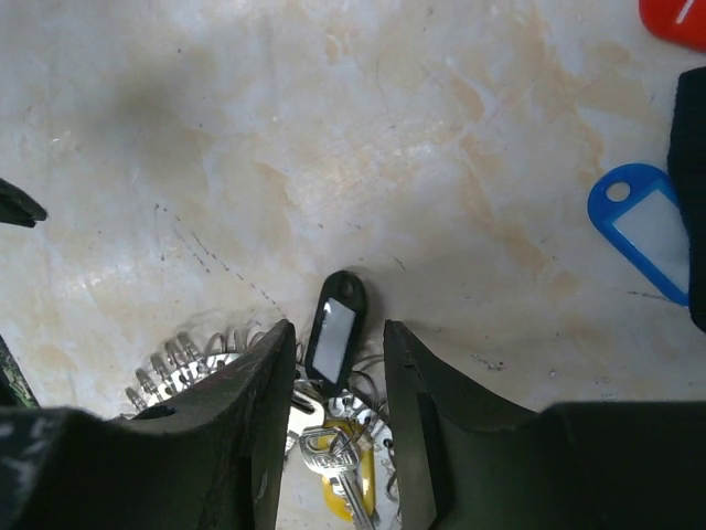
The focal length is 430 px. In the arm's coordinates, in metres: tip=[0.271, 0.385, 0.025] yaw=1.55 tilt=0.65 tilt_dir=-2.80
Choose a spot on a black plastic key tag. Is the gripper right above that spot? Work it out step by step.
Black plastic key tag: at (342, 308)
Where the gripper would land: (344, 323)
Gap right in the picture ≈ -0.001 m
Gap up in the picture ≈ 0.005 m
Picture right, in the arm's axes = (cos(yaw), sin(yaw)) = (cos(1.55), sin(1.55)) = (0.021, 1.000)
Picture up, in the arm's axes = (-sin(yaw), cos(yaw)) = (-1.000, 0.021)
Move = gap right × picture right + gap up × picture up = -0.001 × (0.021, 1.000) + 0.005 × (-1.000, 0.021) = (-0.005, -0.001) m
Goal = tip + move = (0.271, 0.385) + (-0.005, -0.001) = (0.266, 0.384) m
Length of the move = √((-0.005)² + (-0.001)²) = 0.005 m
Lined up (within 0.02 m)? 0.005 < 0.02, so yes
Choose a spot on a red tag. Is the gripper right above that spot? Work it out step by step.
Red tag: at (677, 21)
Where the gripper would land: (344, 323)
Gap right in the picture ≈ 0.086 m
Gap up in the picture ≈ 0.091 m
Picture right, in the arm's axes = (cos(yaw), sin(yaw)) = (cos(1.55), sin(1.55)) = (0.021, 1.000)
Picture up, in the arm's axes = (-sin(yaw), cos(yaw)) = (-1.000, 0.021)
Move = gap right × picture right + gap up × picture up = 0.086 × (0.021, 1.000) + 0.091 × (-1.000, 0.021) = (-0.089, 0.088) m
Goal = tip + move = (0.271, 0.385) + (-0.089, 0.088) = (0.182, 0.473) m
Length of the move = √((-0.089)² + 0.088²) = 0.125 m
Lined up (within 0.02 m)? 0.125 ≥ 0.02, so no
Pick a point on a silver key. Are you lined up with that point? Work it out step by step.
Silver key: at (337, 463)
Where the gripper would land: (344, 323)
Gap right in the picture ≈ -0.007 m
Gap up in the picture ≈ -0.068 m
Picture right, in the arm's axes = (cos(yaw), sin(yaw)) = (cos(1.55), sin(1.55)) = (0.021, 1.000)
Picture up, in the arm's axes = (-sin(yaw), cos(yaw)) = (-1.000, 0.021)
Move = gap right × picture right + gap up × picture up = -0.007 × (0.021, 1.000) + (-0.068) × (-1.000, 0.021) = (0.068, -0.008) m
Goal = tip + move = (0.271, 0.385) + (0.068, -0.008) = (0.339, 0.377) m
Length of the move = √(0.068² + (-0.008)²) = 0.068 m
Lined up (within 0.02 m)? 0.068 ≥ 0.02, so no
